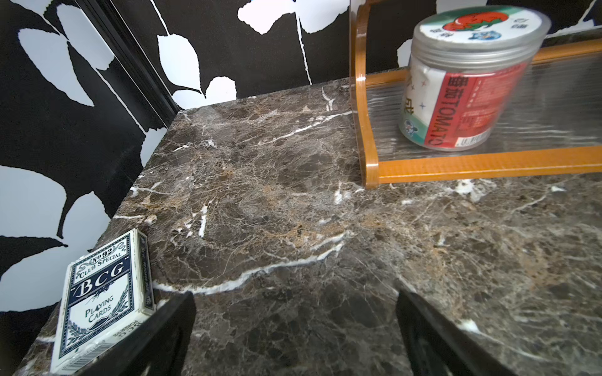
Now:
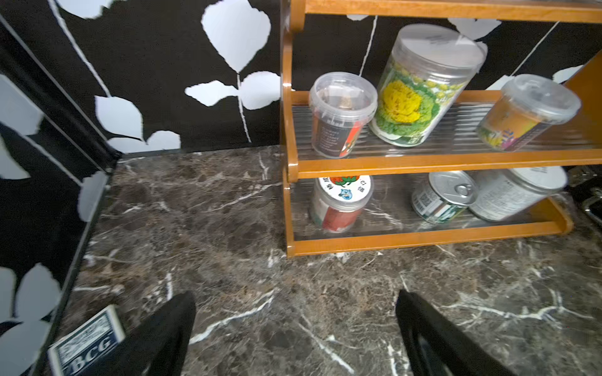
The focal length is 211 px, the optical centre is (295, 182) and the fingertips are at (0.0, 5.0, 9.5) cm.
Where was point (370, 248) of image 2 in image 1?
[538, 170]
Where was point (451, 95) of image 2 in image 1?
out of view
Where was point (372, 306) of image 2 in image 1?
[566, 279]
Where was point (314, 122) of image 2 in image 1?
out of view
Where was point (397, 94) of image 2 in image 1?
out of view
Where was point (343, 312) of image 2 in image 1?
[491, 282]
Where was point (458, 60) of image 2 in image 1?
out of view
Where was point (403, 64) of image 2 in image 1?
out of view
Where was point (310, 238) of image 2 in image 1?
[406, 158]
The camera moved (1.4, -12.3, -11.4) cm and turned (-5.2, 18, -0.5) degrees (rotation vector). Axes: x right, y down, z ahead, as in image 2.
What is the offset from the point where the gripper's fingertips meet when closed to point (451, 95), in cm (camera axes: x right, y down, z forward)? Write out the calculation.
Match in image 1: out of view, so can't triangulate
Estimated depth ≈ 21.6 cm
Right of the camera ≈ 16.0 cm
Down from the camera ≈ -8.3 cm
From the fingertips = (right, down, depth) − fingertips = (16.0, -8.3, 21.6) − (0.0, 5.0, 9.5) = (16.0, -13.3, 12.1) cm
Between the fingers? no
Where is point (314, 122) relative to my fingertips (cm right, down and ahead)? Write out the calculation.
Match in image 1: out of view, so can't triangulate
Estimated depth ≈ 23.5 cm
Right of the camera ≈ 2.1 cm
Down from the camera ≈ -6.2 cm
From the fingertips = (right, down, depth) − fingertips = (2.1, -6.2, 23.5) − (0.0, 5.0, 9.5) = (2.1, -11.2, 14.0) cm
Between the fingers? no
